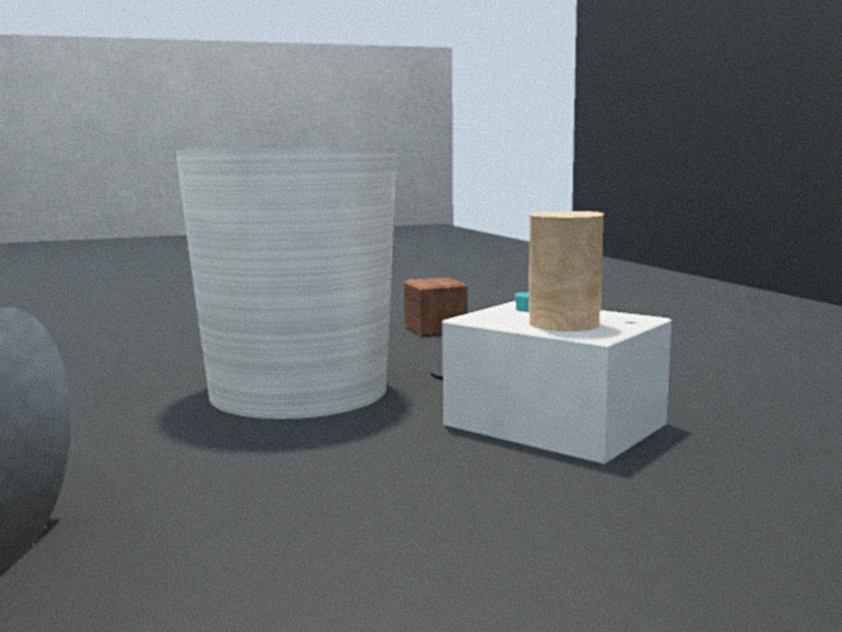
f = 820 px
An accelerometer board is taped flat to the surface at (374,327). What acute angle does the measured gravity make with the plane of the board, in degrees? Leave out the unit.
4
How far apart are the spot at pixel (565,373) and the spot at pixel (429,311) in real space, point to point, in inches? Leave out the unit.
8
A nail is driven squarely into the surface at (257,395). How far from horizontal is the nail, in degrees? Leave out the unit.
4
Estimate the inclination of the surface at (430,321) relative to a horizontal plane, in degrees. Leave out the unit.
90
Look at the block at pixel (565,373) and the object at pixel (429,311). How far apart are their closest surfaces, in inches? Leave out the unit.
5
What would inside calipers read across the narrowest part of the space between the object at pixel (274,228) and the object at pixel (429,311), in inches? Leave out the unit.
3
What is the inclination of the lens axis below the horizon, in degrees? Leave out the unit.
11
